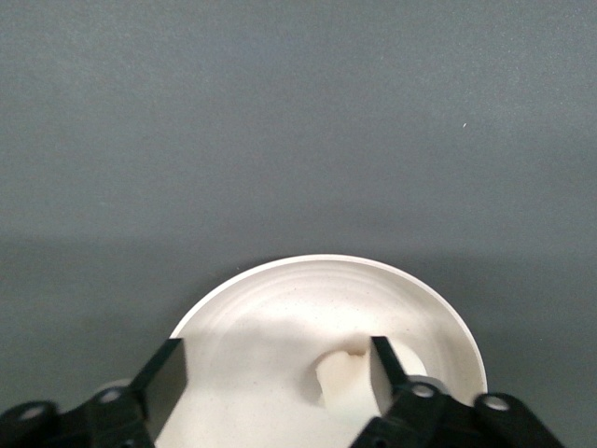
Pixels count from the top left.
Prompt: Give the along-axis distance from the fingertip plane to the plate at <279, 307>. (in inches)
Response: 2.1 in

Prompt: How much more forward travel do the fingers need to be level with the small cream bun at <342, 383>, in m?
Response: 0.043 m

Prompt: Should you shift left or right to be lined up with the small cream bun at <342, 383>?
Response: right

